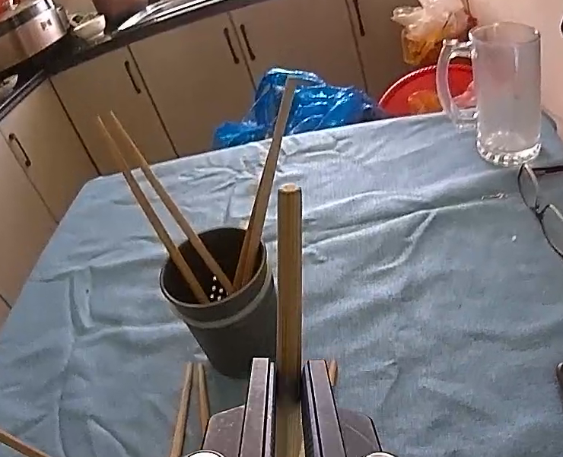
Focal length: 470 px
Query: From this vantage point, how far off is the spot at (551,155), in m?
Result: approximately 0.482 meters
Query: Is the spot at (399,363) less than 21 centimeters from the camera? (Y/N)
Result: N
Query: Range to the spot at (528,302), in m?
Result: approximately 0.351 meters
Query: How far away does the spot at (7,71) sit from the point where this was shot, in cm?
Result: approximately 148.8 centimeters
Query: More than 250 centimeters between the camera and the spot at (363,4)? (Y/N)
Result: N
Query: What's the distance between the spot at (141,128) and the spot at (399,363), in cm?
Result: approximately 152.4 centimeters
